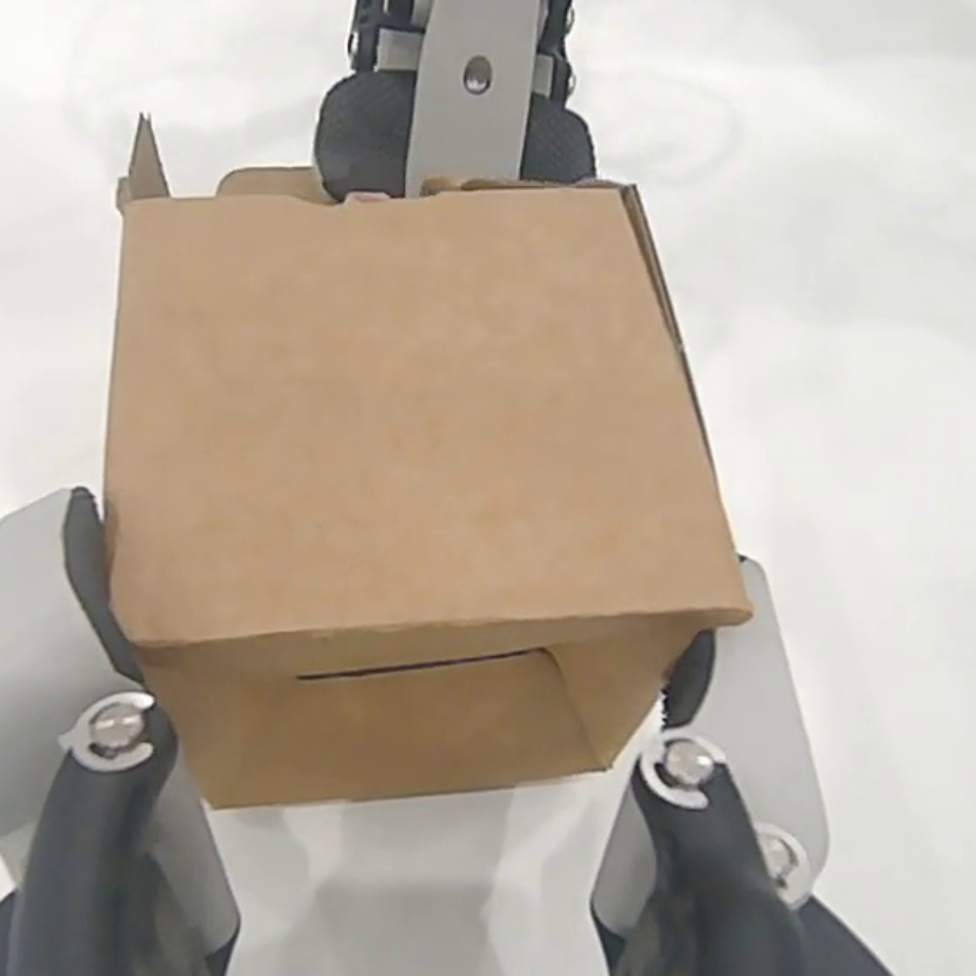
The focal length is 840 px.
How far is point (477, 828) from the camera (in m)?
0.171
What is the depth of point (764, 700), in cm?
9.9
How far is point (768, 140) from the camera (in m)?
0.300
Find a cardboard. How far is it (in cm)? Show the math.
Position in the image: (418, 531)
Edge pixels: (105, 469), (703, 436)
Span in pixels = sqrt((703 - 105)^2 + (469 - 436)^2) = 599 px
Physical span: about 8.0 cm
Depth = focal length * physical span / span in pixels = 840 * 8.0 / 599 = 11.2 cm
